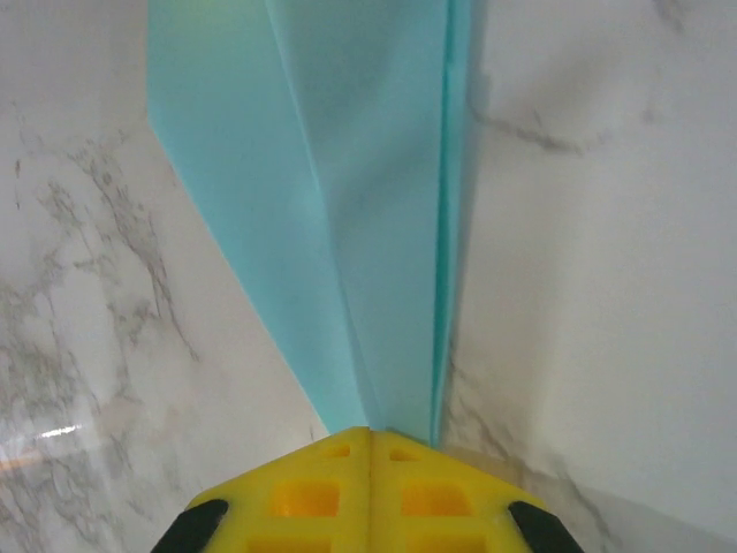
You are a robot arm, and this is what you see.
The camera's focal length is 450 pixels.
1. Along the optical axis, what's the offset from the paper @ 358,207 to the spot at 139,461?
0.063 metres
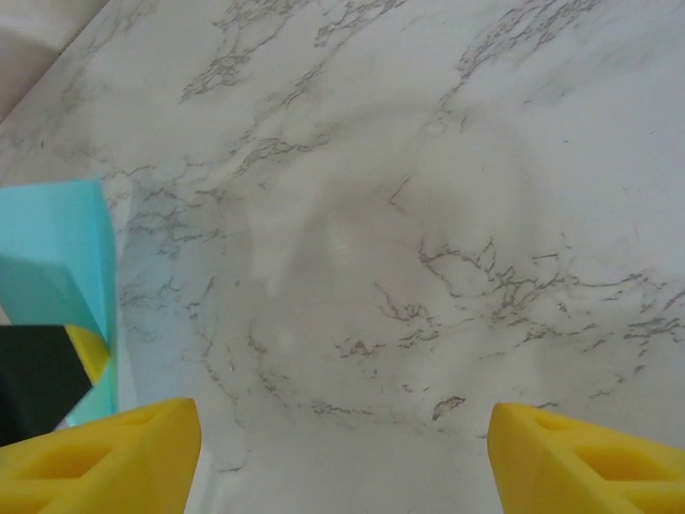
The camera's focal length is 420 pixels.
2. Along the optical axis, what's the offset from the spot at 295,297 to the spot at 21,46?
0.217 metres
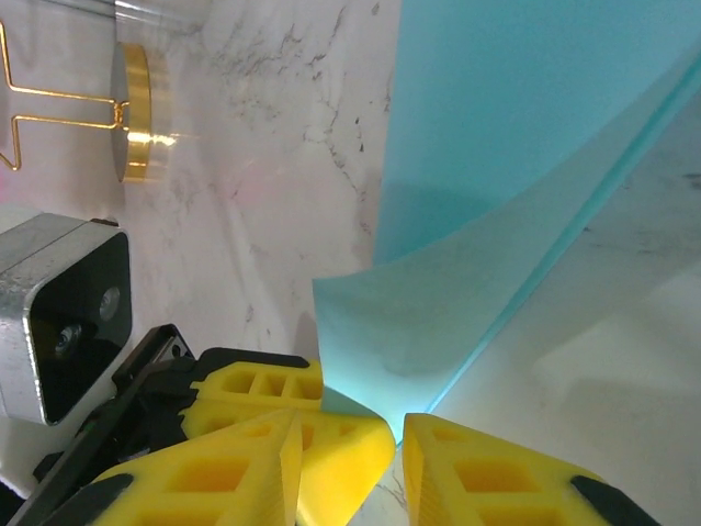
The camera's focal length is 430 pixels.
3. Along the optical axis, what's the offset from the spot at 451,381 to the spot at 248,69?
0.109 metres
